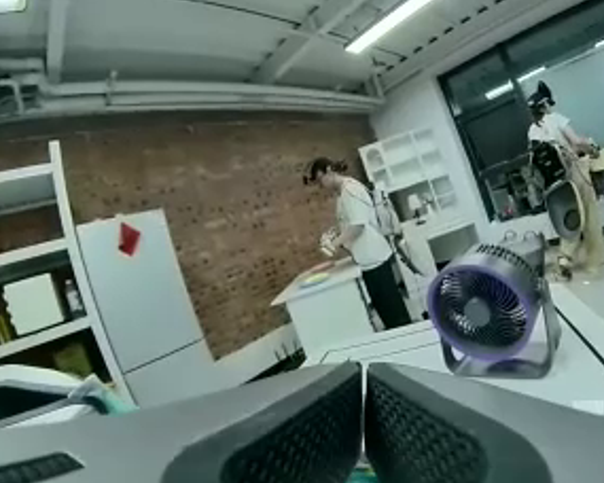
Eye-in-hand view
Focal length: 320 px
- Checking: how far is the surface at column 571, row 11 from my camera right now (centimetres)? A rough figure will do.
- 219cm.
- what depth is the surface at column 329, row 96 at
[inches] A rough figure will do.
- 127in.
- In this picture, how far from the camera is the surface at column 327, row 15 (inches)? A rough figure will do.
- 87in.
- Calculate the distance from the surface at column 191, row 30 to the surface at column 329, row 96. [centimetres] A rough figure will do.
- 156cm.
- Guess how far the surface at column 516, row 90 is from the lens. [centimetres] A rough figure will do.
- 294cm.
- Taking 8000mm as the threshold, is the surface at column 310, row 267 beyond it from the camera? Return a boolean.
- False
